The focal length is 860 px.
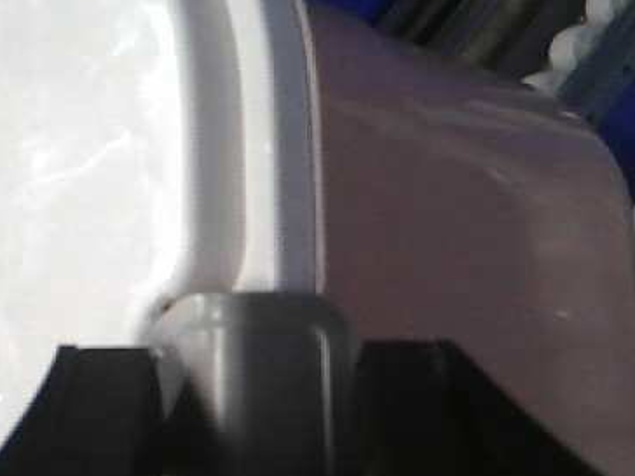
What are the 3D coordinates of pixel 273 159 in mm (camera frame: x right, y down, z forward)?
(-6, -11, 118)

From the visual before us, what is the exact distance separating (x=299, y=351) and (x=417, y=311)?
0.170 feet

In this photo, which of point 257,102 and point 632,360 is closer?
point 257,102

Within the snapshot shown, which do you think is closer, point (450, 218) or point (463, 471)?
point (463, 471)

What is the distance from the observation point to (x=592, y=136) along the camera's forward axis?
20.4 centimetres

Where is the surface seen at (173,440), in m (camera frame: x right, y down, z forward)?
(-0.017, 0.024, 0.105)

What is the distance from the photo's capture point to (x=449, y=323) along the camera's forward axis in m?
0.160

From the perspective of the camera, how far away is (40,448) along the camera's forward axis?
0.278 ft

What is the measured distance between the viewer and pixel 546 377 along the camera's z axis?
0.173 metres

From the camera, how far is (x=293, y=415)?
10.3cm

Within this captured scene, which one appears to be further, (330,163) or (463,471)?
(330,163)

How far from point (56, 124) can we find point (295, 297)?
6.7 cm

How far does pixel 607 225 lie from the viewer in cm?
19.0

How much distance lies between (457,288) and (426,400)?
6.7 cm

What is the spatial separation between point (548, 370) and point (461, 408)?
0.273 feet

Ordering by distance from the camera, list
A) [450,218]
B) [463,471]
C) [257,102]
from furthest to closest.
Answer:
[450,218], [257,102], [463,471]

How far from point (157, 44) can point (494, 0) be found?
517 millimetres

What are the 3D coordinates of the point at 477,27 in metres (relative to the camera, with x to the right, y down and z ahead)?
(0.111, -0.147, 0.605)

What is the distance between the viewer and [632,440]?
18.0 cm

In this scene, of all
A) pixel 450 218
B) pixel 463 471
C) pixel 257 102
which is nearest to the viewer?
pixel 463 471

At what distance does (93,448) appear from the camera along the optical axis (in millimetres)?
85

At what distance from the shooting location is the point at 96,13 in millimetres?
145
